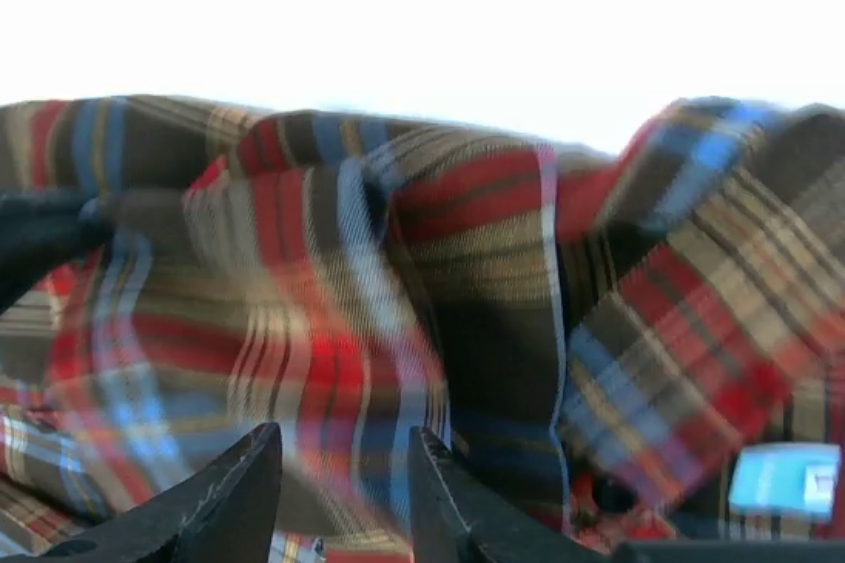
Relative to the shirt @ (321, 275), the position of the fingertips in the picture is lower.
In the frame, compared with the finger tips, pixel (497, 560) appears lower.
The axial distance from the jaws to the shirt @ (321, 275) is 1.6 inches.
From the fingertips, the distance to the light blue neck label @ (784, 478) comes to 4.9 inches.
